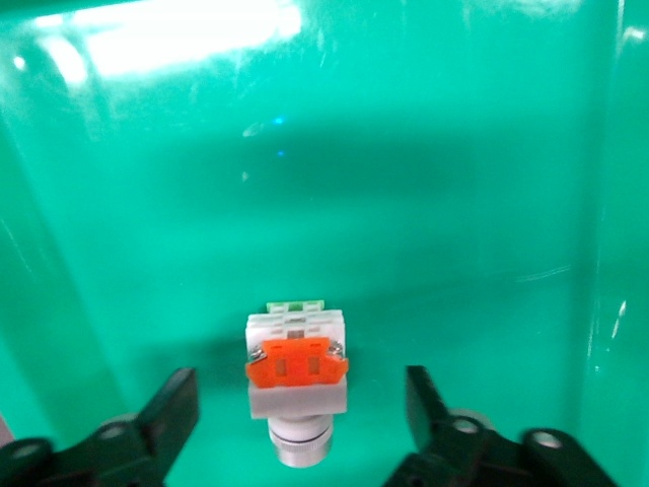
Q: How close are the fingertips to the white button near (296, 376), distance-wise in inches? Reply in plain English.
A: Something like 1.1 inches.
